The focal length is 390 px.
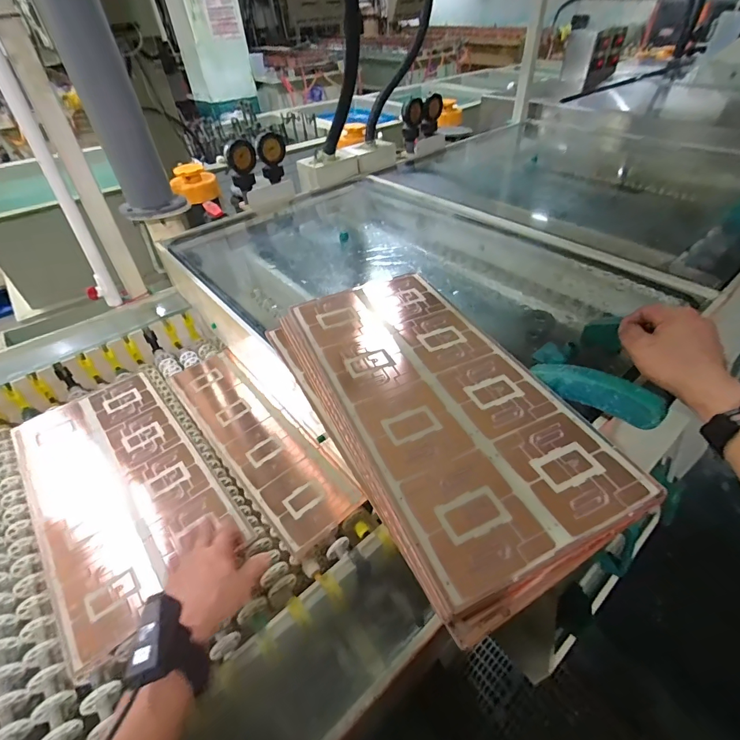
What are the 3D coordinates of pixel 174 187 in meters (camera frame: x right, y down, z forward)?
(-0.568, -0.530, 1.130)

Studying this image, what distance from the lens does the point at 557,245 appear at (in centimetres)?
81.3

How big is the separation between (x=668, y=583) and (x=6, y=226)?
2.838 m

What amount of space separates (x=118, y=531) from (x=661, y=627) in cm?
154.8

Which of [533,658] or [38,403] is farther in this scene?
[38,403]

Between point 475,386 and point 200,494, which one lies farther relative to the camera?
point 200,494

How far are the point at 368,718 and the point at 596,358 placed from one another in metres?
1.144

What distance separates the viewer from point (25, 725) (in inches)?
17.58

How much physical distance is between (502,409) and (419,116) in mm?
1190

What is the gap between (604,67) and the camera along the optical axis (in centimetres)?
178.6

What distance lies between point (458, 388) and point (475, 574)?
0.734 feet

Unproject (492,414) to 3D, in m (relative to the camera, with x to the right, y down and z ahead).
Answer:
(0.147, 0.054, 0.467)

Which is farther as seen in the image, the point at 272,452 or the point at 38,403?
the point at 38,403

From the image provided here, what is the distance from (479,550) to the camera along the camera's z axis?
35.2 cm

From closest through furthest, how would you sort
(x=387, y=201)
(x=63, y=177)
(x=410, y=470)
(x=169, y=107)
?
(x=410, y=470)
(x=63, y=177)
(x=387, y=201)
(x=169, y=107)

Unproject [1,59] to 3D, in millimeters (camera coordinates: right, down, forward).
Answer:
(-623, -526, 657)

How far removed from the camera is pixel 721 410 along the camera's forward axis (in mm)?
367

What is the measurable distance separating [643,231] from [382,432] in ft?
3.045

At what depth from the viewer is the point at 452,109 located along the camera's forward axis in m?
1.650

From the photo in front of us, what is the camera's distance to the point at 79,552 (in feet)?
1.819

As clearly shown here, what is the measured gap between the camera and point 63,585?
1.720 feet

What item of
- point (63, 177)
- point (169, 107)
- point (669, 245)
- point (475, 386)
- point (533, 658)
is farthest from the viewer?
point (169, 107)

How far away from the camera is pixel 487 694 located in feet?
3.850
